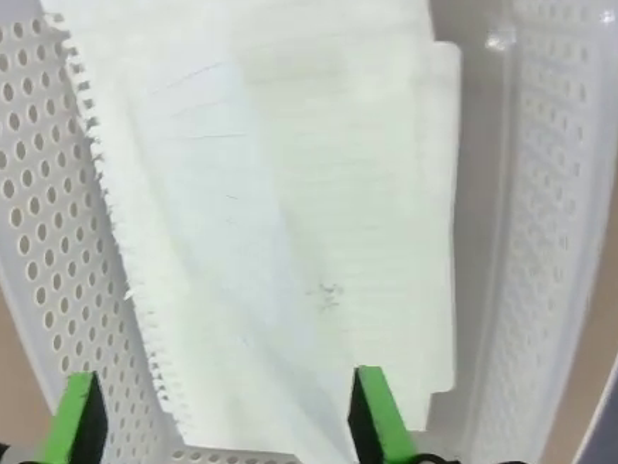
Is the camera closer to pixel (133,272) than to the white lattice basket near (4,130)? (yes/no)
=> no
Which is further into the scene, pixel (516,111) or pixel (13,412)?
=> pixel (13,412)
Work out how far pixel (528,60) is from the camera's viewpoint. Measure in centimeters.
=> 17.8 cm
From where this photo was taken, how far away is pixel (89,368)? Measure in centimeters.
=> 22.7 cm
Pixel (243,147) is how far from the camera? Measure in centimeters.
=> 21.4 cm
how far apart the white lattice basket near (4,130) and pixel (89,368)
Measure in centimeters.
=> 12.0 cm
